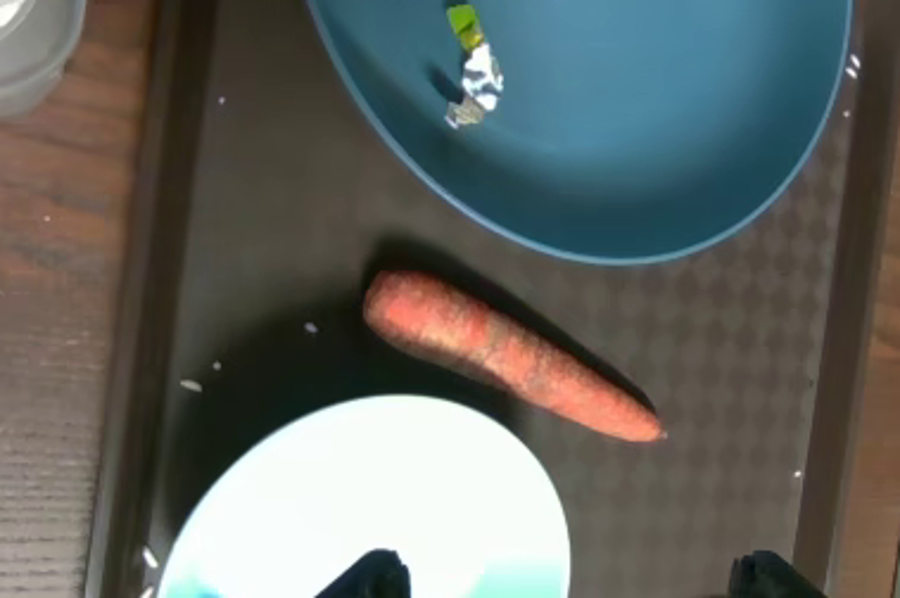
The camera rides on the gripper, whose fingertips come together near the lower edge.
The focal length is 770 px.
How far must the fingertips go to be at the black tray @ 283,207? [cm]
18.7 centimeters.
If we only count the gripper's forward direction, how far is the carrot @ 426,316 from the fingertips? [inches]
5.9 inches.
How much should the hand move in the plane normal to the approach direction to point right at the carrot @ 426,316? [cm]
4.4 centimeters to the left, then 3.4 centimeters down.
